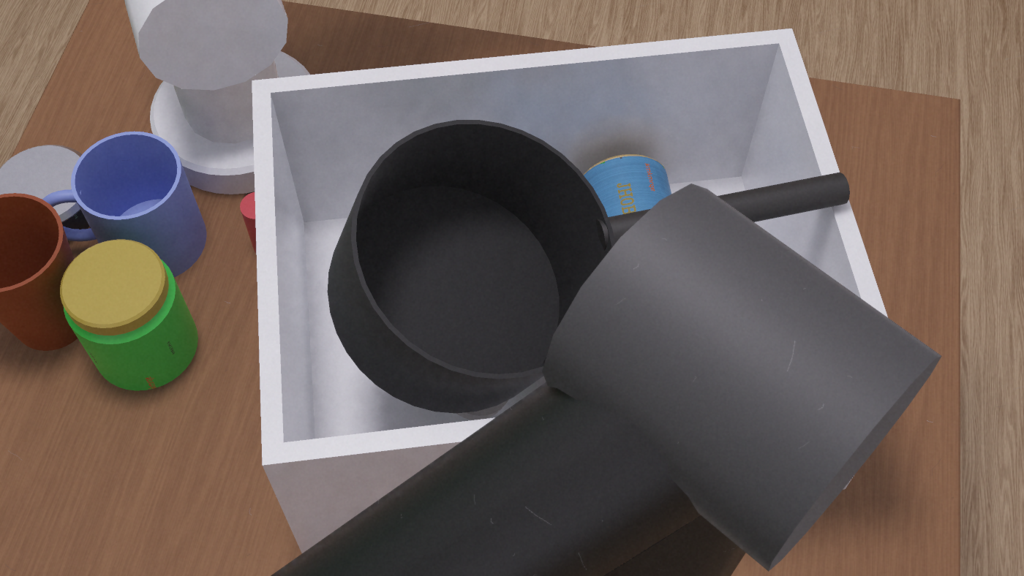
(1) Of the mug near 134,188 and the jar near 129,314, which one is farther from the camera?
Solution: mug
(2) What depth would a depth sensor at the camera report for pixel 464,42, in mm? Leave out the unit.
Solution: 1118
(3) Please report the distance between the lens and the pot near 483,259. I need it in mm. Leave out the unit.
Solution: 838
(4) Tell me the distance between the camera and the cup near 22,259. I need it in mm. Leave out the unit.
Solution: 945
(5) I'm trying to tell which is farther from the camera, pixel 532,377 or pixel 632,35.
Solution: pixel 632,35
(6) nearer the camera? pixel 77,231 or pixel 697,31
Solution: pixel 77,231
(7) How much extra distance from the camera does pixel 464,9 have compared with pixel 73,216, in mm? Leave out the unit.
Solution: 968
